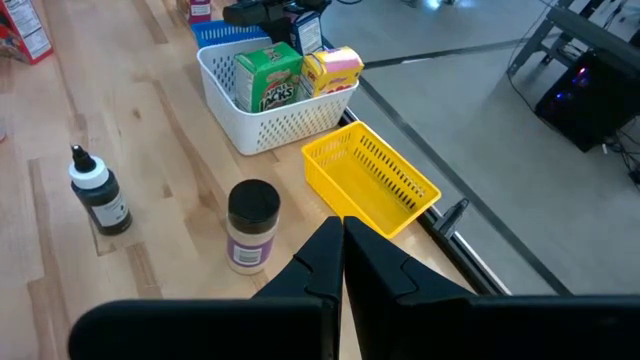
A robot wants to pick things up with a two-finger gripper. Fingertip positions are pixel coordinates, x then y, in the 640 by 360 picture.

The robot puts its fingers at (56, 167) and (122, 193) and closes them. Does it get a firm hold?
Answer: Yes

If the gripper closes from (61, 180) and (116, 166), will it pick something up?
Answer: Yes

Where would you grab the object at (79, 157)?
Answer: [[69, 195], [113, 163]]

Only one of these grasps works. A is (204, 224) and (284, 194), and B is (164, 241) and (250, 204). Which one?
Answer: A

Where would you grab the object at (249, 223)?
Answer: [[216, 215], [288, 221]]

